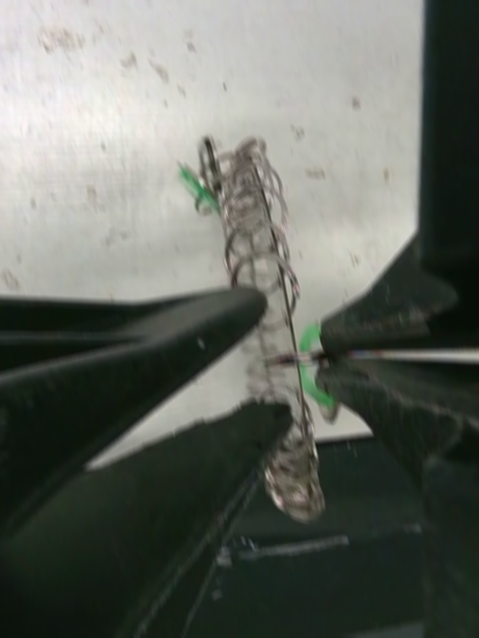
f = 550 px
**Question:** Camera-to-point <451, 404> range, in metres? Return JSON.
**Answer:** {"estimate_m": 0.062}

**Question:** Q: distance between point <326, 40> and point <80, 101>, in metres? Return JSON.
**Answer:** {"estimate_m": 0.135}

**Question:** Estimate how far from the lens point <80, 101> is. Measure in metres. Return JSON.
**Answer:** {"estimate_m": 0.288}

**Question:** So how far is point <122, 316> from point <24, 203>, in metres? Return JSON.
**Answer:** {"estimate_m": 0.191}

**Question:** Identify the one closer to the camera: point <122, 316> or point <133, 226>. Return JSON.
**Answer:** {"estimate": "point <122, 316>"}

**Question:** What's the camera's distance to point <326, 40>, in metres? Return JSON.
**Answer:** {"estimate_m": 0.304}

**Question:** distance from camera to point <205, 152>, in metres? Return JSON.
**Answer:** {"estimate_m": 0.301}

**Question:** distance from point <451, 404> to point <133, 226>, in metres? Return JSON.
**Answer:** {"estimate_m": 0.258}

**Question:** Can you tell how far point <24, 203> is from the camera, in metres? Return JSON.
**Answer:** {"estimate_m": 0.290}

